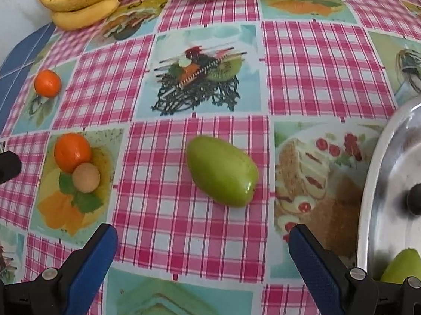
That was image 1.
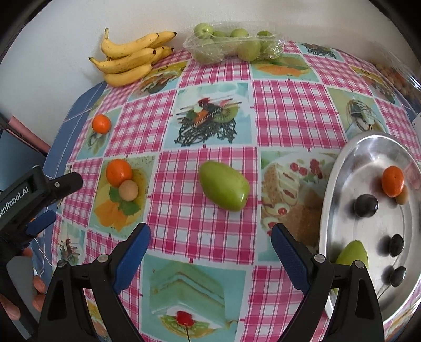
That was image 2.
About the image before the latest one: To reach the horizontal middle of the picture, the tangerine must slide right.
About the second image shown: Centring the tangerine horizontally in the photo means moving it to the right.
